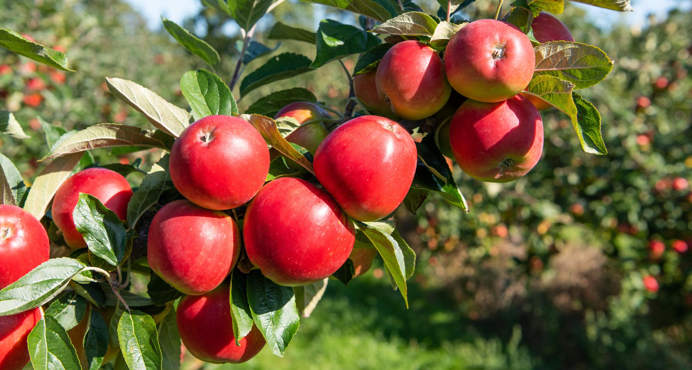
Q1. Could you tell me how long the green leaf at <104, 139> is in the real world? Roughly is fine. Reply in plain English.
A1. The longest visible dimension of the green leaf at <104, 139> is 4 inches.

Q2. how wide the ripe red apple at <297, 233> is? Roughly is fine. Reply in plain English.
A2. Measured across, the ripe red apple at <297, 233> comes to 3 inches.

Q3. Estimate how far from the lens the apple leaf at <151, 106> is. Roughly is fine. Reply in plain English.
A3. Seen from the camera, the apple leaf at <151, 106> lies at a depth of 17 inches.

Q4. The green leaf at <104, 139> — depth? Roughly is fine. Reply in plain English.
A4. The green leaf at <104, 139> has a depth from the camera of 18 inches.

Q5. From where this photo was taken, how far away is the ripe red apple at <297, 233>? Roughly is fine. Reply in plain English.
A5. From the viewpoint of this photo, the ripe red apple at <297, 233> is 15 inches away.

